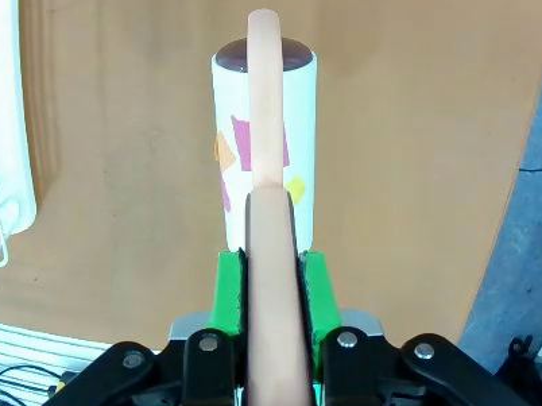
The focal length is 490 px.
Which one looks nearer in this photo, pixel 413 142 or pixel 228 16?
pixel 228 16

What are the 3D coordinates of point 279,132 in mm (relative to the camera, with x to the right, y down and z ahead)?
(3, -25, 174)

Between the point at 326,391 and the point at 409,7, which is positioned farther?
the point at 409,7

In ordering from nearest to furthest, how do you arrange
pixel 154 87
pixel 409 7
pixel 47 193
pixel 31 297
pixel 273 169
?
pixel 273 169 < pixel 409 7 < pixel 154 87 < pixel 47 193 < pixel 31 297

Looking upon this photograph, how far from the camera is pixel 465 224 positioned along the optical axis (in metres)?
0.40

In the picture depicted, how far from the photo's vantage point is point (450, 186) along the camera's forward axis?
387mm

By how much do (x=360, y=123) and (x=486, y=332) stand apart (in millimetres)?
1454

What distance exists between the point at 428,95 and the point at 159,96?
20.6 cm

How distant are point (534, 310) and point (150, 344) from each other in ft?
4.80

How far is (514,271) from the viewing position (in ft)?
4.66

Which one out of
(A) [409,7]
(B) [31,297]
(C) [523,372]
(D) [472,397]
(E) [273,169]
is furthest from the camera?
(C) [523,372]

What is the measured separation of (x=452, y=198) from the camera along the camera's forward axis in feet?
1.29

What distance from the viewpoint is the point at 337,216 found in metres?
0.41

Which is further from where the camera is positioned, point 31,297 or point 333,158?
point 31,297

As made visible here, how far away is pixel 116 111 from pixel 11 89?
95 mm

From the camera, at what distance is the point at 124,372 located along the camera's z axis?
104 millimetres

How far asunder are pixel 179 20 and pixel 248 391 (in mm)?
290

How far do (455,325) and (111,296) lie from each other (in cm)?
34.3

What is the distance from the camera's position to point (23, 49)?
0.35 metres

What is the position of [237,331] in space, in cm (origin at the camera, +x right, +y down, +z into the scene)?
(-0.9, 3.3, 12.3)

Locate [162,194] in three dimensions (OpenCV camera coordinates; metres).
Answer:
(-0.091, -0.006, 0.405)

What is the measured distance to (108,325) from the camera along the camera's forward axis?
48.2 cm

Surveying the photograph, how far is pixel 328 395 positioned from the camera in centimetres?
10.0
